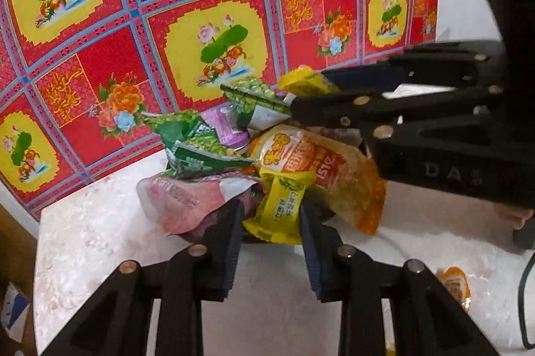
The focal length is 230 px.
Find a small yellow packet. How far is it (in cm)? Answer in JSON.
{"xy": [273, 223], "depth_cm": 12.5}
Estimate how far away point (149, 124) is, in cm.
13.7
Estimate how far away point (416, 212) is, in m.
0.15
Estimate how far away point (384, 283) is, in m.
0.06
